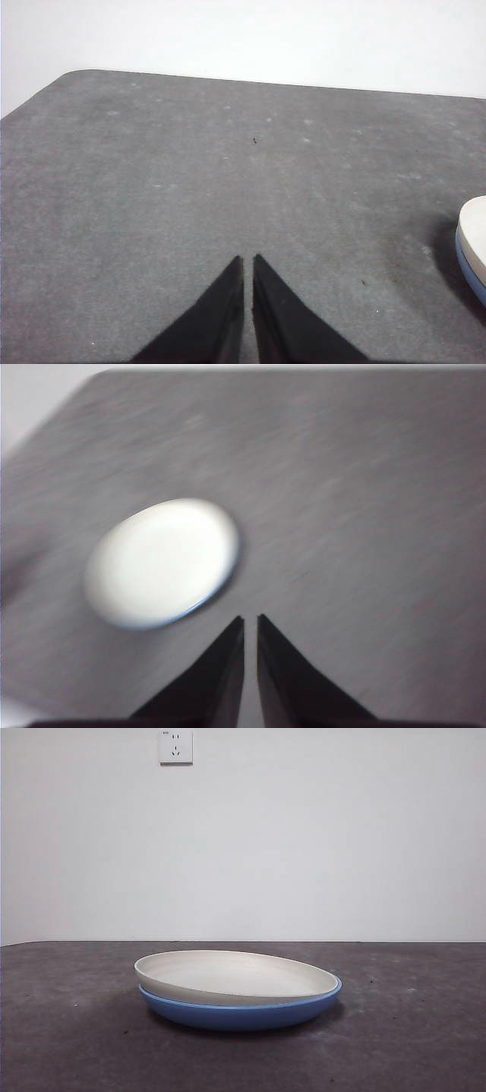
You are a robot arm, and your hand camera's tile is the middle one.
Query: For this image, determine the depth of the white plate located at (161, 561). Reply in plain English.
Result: Depth: 531 mm.
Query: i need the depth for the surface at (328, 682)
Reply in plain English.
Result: It's about 78 mm away.
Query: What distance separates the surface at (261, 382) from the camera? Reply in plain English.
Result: About 793 mm from the camera.
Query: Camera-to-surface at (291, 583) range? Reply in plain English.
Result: 481 mm or so.
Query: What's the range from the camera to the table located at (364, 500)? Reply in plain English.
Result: Depth: 545 mm.
